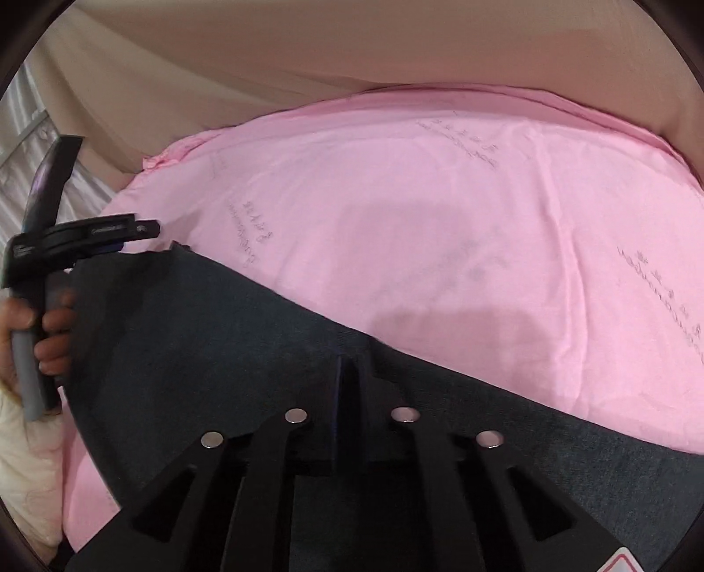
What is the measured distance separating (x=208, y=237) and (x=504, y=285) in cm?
23.9

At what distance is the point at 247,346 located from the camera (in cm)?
13.6

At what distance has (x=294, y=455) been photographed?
2.38 inches

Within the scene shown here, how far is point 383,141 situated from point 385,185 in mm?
78

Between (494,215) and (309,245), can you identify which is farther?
(309,245)

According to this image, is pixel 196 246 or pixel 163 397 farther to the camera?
pixel 196 246

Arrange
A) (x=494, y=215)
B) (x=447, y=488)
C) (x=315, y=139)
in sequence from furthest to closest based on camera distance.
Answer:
(x=315, y=139) → (x=494, y=215) → (x=447, y=488)

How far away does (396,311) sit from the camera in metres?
0.13

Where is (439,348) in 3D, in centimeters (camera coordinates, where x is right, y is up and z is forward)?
(3.7, -2.3, 11.3)

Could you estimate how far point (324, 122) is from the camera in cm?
30.2

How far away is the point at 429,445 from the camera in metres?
0.06

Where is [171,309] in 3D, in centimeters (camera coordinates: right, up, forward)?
(-13.6, -1.0, 17.1)

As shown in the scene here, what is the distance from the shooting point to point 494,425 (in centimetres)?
8.5

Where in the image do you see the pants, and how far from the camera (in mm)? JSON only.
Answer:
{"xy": [198, 334], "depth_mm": 151}

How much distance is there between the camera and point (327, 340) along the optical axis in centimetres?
12.8

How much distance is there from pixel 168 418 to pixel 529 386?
0.612 ft

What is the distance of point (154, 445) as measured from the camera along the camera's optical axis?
11.2cm

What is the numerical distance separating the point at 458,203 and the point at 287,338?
0.426ft
